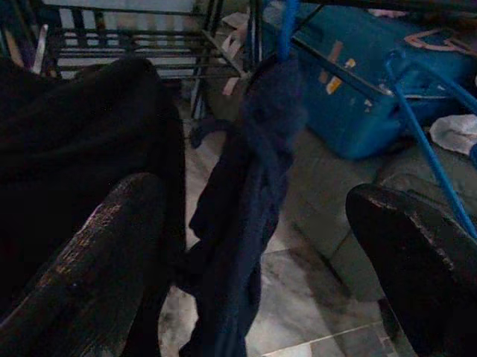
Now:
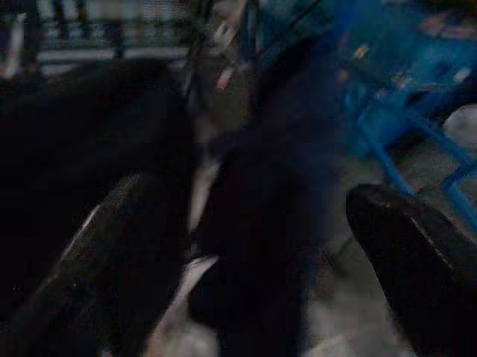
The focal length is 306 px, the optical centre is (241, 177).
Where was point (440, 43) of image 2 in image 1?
[424, 55]
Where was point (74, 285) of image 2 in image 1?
on the gripper
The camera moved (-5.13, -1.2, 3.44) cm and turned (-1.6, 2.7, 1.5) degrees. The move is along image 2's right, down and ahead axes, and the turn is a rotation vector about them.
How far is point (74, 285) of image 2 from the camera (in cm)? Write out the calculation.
Match in image 1: it moves with the camera, so can't triangulate
Depth ≈ 5.7 cm
